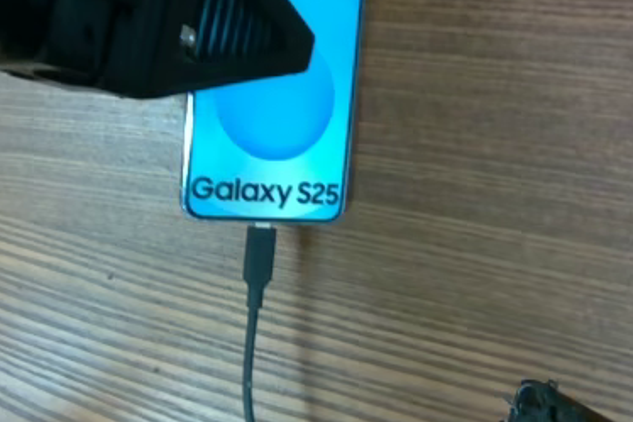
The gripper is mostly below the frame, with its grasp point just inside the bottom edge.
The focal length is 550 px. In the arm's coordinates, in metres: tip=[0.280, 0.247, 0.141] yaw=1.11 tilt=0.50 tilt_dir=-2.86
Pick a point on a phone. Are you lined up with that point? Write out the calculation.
Phone: at (268, 148)
Spot straight below the gripper: (368, 262)
Offset right in the image ≈ -0.044 m
Offset up in the image ≈ 0.050 m
Image right, in the arm's axes = (cos(yaw), sin(yaw)) = (cos(1.11), sin(1.11)) = (0.445, 0.896)
Image up, in the arm's axes = (-sin(yaw), cos(yaw)) = (-0.896, 0.445)
Move = offset right × image right + offset up × image up = -0.044 × (0.445, 0.896) + 0.050 × (-0.896, 0.445) = (-0.064, -0.017) m
Target = tip + move = (0.280, 0.247) + (-0.064, -0.017) = (0.216, 0.230) m
Distance to move = √((-0.064)² + (-0.017)²) = 0.066 m
Lined up (within 0.02 m)? 0.066 ≥ 0.02, so no
